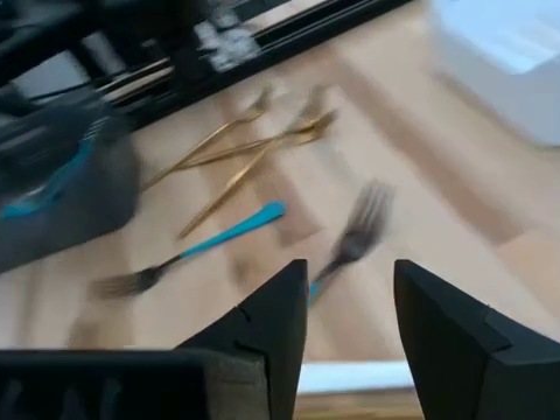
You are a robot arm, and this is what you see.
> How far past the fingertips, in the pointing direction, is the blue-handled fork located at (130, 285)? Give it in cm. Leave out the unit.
18.5
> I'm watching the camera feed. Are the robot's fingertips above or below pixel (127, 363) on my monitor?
above
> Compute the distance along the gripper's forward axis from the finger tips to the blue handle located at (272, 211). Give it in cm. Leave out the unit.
21.7
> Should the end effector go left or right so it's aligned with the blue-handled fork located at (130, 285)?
left
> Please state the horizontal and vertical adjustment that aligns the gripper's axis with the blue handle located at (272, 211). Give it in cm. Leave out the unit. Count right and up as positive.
[-4.9, -6.2]
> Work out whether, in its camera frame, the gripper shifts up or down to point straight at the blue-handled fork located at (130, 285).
down
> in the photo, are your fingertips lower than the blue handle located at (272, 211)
yes
